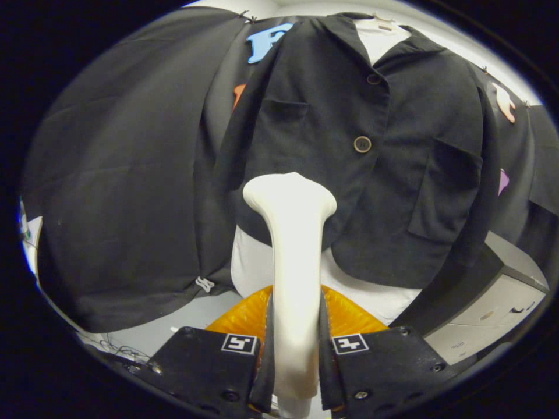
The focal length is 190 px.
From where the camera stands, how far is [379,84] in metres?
0.179

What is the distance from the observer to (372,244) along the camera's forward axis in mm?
228

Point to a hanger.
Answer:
(381, 25)

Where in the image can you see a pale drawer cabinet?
(492,308)

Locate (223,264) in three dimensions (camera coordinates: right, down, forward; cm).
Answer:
(-41.3, 44.9, 126.0)

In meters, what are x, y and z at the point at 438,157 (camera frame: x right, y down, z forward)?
(0.208, -0.082, 0.172)

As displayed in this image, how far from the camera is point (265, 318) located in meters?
0.094

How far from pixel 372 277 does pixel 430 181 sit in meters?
0.172

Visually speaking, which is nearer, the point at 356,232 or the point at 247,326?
the point at 247,326

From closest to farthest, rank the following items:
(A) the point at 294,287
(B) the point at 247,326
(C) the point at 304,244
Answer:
1. (B) the point at 247,326
2. (A) the point at 294,287
3. (C) the point at 304,244

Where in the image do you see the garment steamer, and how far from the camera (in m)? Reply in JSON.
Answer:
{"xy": [294, 262], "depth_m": 0.123}

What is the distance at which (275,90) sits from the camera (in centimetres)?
24.5

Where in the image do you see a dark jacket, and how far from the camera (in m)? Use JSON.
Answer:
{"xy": [388, 162], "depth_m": 0.205}

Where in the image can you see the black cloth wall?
[126,192]

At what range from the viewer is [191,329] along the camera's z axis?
0.212 ft

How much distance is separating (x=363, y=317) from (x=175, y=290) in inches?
54.91

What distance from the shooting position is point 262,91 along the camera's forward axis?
26.4 cm

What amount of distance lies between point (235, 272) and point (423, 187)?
352 mm

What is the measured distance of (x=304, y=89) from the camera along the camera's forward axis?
0.228 meters

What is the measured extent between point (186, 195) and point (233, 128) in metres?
0.680

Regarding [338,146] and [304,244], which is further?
[338,146]

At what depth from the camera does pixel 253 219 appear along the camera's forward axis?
28.3 cm
